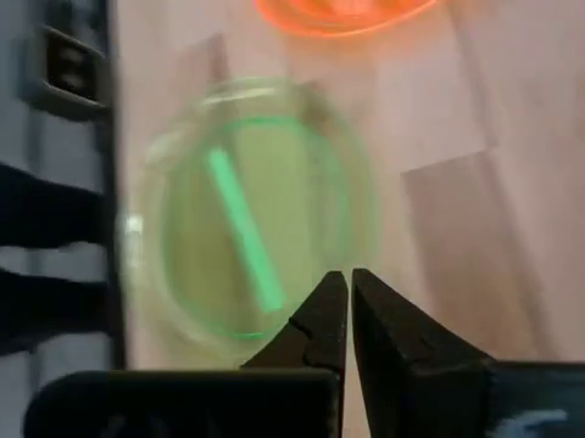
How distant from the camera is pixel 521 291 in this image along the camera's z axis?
15.6cm

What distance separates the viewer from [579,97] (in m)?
0.155

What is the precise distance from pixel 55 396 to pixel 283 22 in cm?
22.4

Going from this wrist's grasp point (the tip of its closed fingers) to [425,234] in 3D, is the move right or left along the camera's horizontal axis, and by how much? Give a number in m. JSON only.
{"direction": "right", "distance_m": 0.045}

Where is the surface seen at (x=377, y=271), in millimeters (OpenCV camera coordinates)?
(40, 25, 186)

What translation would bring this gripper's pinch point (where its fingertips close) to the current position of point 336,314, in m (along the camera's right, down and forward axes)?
(-0.007, -0.001, -0.032)

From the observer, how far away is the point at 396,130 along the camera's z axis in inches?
7.50

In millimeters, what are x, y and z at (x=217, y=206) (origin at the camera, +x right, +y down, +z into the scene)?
(-44, -8, 238)

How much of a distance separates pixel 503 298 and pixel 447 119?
0.083 metres

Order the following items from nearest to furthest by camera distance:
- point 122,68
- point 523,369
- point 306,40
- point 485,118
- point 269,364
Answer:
point 523,369 → point 269,364 → point 485,118 → point 306,40 → point 122,68

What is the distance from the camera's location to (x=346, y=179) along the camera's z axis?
0.200 metres

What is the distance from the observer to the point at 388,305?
0.263ft

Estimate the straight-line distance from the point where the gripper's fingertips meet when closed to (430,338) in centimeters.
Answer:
4.3

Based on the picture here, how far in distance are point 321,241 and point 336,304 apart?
121mm

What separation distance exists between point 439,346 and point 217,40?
24.5 centimetres

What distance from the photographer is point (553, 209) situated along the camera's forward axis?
0.506 ft

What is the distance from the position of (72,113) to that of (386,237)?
0.231 m

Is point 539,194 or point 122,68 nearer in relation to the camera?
point 539,194

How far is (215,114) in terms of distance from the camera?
248 mm

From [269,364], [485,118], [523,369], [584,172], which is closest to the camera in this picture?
[523,369]

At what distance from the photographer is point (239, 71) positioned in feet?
0.797

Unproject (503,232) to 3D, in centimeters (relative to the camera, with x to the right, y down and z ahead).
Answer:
(8.9, 0.6, 16.2)

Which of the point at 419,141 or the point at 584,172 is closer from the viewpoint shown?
the point at 584,172

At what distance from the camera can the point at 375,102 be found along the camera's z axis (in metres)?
0.197

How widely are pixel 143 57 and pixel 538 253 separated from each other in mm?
277

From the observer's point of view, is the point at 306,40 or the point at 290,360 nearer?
the point at 290,360

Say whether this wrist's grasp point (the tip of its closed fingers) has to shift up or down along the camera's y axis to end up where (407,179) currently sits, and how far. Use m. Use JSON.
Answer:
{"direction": "up", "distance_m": 0.038}
